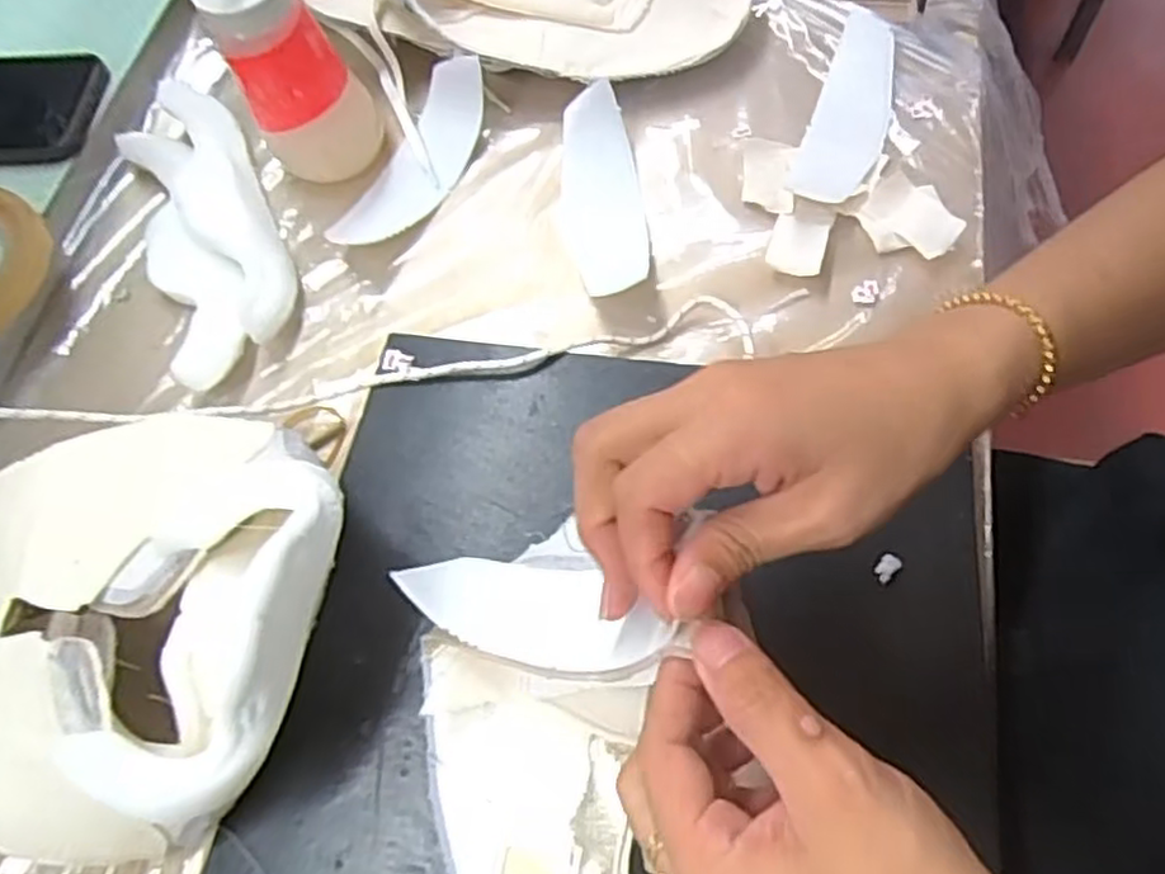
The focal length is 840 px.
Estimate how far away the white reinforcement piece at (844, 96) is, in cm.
52.0
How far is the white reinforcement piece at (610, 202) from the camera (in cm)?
48.9
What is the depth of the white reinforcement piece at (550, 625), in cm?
31.2
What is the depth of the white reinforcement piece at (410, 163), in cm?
50.1
